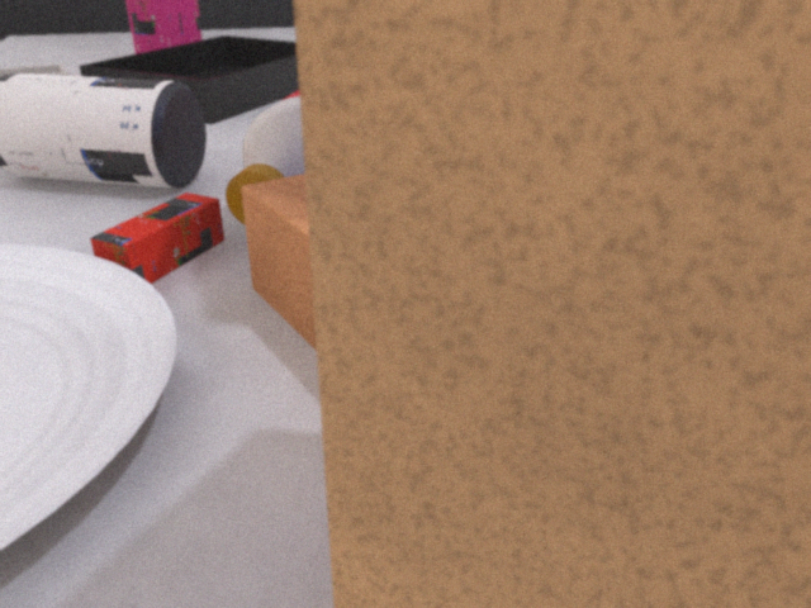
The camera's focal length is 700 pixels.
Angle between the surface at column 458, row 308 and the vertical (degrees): 0
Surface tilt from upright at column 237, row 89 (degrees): 0
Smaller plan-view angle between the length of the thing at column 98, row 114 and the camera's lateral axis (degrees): 11
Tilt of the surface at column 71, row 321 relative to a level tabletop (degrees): 17
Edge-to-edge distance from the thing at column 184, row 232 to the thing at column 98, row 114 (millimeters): 57
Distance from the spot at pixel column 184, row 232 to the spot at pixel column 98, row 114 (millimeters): 125
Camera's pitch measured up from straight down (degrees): 61
